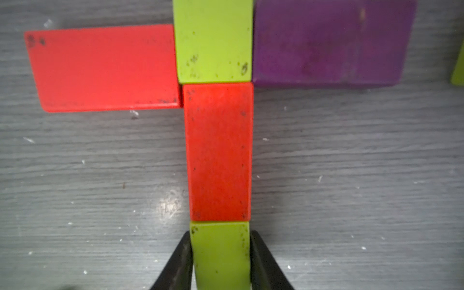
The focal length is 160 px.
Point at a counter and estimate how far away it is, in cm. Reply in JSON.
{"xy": [100, 175], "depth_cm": 9.0}
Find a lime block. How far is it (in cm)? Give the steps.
Pixel: (219, 240)
Edge pixels: (193, 255), (249, 255)
Size in the image = 249 - 193 = 56 px
True size ≈ 2.7 cm
Depth = focal length · true size / size in the image = 160 · 2.7 / 56 = 7.7 cm
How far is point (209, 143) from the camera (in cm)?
6.6
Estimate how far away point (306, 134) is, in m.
0.081
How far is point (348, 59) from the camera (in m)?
0.061
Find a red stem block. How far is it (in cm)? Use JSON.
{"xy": [218, 151], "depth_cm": 6.7}
